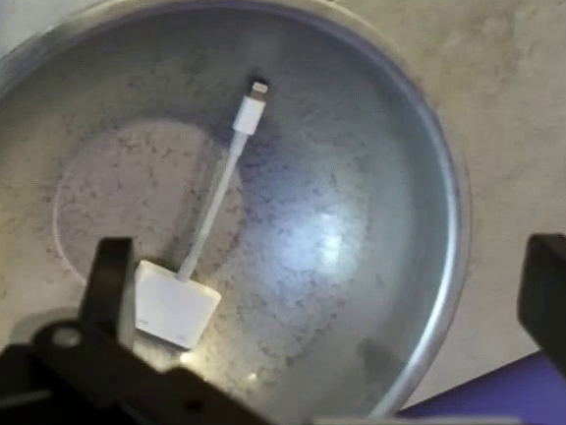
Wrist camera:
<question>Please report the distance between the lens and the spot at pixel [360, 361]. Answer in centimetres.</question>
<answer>Approx. 32.0 cm.</answer>
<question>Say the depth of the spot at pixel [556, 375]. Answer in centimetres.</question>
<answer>Approx. 44.5 cm.</answer>
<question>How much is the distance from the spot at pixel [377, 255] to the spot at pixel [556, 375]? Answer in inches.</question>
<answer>Approx. 7.6 in.</answer>
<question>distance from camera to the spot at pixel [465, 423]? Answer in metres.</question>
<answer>Approx. 0.103 m.</answer>
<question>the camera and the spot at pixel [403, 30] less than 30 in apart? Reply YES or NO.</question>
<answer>YES.</answer>
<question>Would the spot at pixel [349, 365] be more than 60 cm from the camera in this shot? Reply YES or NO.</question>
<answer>NO.</answer>
